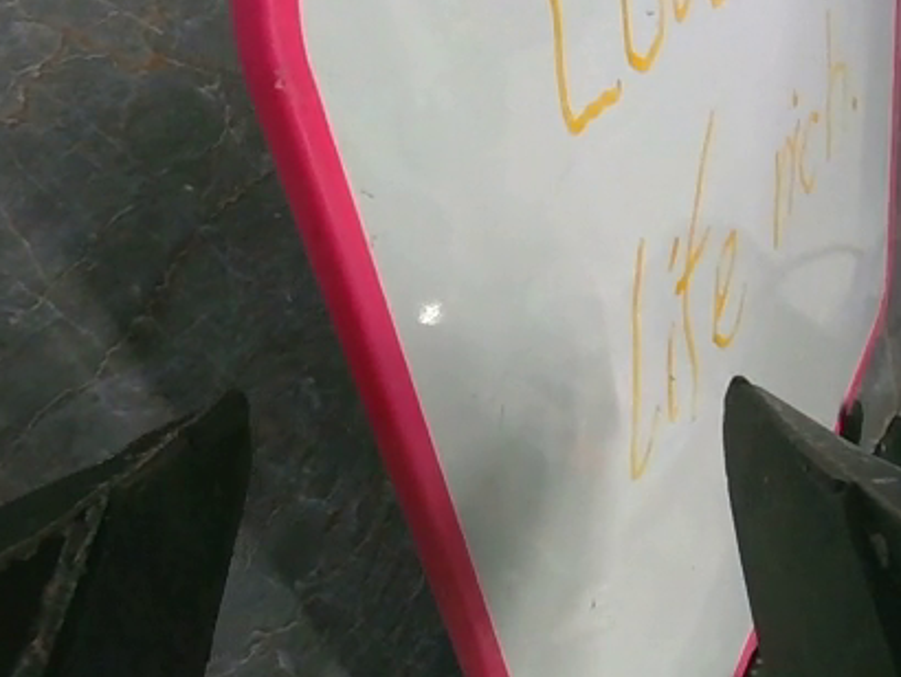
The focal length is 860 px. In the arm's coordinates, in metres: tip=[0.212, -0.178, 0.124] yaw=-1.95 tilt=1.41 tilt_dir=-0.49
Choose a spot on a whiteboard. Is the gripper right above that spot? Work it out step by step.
Whiteboard: at (563, 23)
Going straight down, the gripper lands at: (483, 413)
Gap right in the image ~ -0.012 m (as if seen from straight overhead; perspective puts the point's pixel right of the landing spot)
Gap up in the image ~ 0.051 m
Image right, in the arm's axes = (cos(yaw), sin(yaw)) = (cos(-1.95), sin(-1.95)) = (-0.370, -0.929)
Image up, in the arm's axes = (-sin(yaw), cos(yaw)) = (0.929, -0.370)
Move = gap right * image right + gap up * image up = -0.012 * (-0.370, -0.929) + 0.051 * (0.929, -0.370) = (0.052, -0.008) m
Goal = tip + move = (0.212, -0.178) + (0.052, -0.008) = (0.264, -0.186) m
Length of the move = sqrt(0.052**2 + (-0.008)**2) = 0.053 m
Lined up (within 0.02 m)? 0.053 >= 0.02, so no
